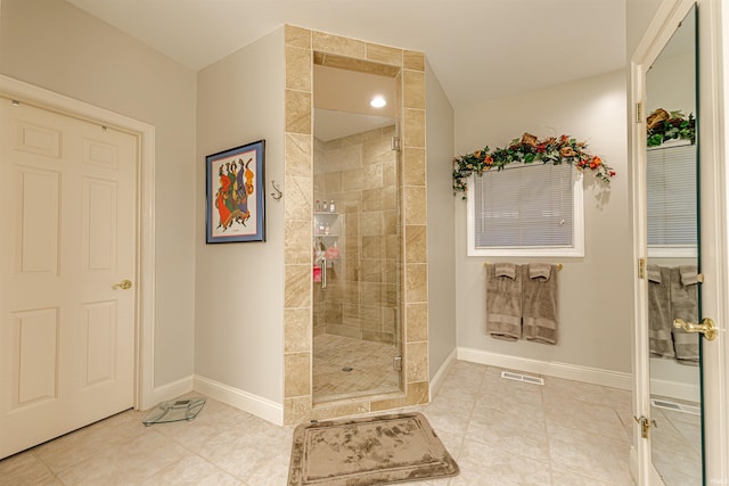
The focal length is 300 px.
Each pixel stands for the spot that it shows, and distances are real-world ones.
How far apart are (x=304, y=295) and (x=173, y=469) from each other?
118cm

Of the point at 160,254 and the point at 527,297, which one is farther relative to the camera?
the point at 527,297

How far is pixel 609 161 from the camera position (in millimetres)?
2689

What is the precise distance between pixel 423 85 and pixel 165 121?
6.92ft

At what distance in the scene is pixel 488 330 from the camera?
3102 millimetres

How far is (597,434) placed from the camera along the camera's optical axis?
1.97 meters

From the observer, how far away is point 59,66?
6.25ft

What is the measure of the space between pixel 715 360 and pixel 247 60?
299cm

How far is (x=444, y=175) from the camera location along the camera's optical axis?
9.91 ft

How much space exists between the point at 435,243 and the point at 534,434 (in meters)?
1.51

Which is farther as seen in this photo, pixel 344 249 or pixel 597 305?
pixel 344 249

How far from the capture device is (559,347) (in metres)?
2.87

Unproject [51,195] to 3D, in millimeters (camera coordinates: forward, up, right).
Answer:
(1909, 300, -1962)

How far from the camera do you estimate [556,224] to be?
9.42 feet

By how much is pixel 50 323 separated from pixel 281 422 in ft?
5.20

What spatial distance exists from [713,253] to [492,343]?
8.04 ft

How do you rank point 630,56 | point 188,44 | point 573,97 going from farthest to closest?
1. point 573,97
2. point 188,44
3. point 630,56

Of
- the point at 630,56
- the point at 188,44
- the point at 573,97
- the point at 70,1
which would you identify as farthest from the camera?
the point at 573,97

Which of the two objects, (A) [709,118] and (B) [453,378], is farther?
(B) [453,378]

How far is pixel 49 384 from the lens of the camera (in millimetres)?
1901

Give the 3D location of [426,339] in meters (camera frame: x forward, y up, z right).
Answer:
(2.43, -0.77, 0.50)

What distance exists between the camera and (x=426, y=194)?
2.48 m

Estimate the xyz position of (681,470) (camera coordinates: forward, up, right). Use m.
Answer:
(1.16, -0.87, 1.21)
